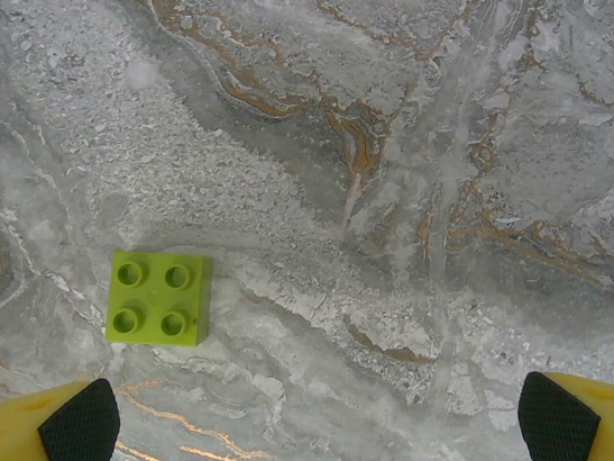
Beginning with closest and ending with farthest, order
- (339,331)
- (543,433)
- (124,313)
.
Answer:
1. (543,433)
2. (124,313)
3. (339,331)

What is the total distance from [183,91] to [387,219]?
0.10m

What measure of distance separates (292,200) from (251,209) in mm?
16

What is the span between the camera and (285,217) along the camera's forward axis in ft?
0.57

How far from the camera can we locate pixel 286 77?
17.9 centimetres

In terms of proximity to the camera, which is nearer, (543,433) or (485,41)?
(543,433)

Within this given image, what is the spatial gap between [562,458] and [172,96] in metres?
0.17

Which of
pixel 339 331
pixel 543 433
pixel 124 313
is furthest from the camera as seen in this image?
pixel 339 331

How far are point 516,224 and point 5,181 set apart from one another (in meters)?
0.20

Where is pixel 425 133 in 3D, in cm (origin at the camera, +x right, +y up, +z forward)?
(4.9, 4.0, 17.9)

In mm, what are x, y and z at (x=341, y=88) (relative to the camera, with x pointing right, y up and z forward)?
(14, 58, 180)

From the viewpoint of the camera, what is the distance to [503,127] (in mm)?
180

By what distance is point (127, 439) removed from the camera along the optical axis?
166mm

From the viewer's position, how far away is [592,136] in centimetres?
18.1

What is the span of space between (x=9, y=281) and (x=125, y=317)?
0.186 ft

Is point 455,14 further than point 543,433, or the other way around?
point 455,14

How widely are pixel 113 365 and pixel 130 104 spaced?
103mm

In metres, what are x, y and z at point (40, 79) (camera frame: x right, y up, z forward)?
(-0.107, 0.061, 0.176)

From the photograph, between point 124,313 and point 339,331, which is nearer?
point 124,313

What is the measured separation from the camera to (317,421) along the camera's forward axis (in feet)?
0.55

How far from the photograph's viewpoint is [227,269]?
0.17 meters

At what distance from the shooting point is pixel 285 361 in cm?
17.0

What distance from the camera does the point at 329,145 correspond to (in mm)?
178
